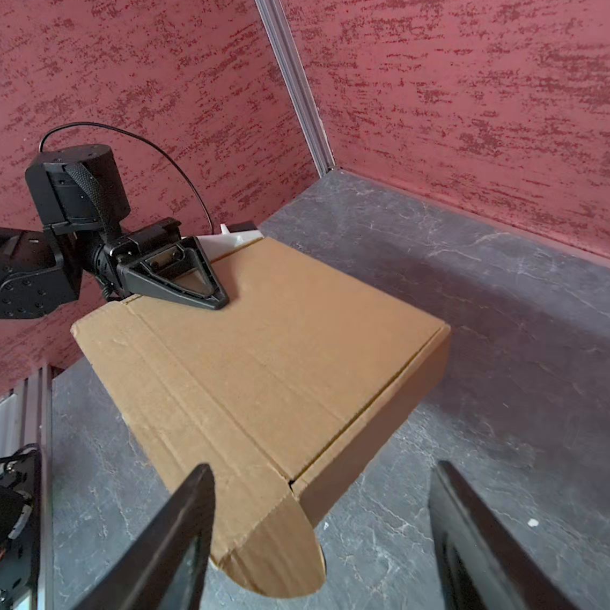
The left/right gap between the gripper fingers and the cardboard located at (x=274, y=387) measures two centimetres to the left.
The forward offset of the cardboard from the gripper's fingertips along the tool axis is ten centimetres.
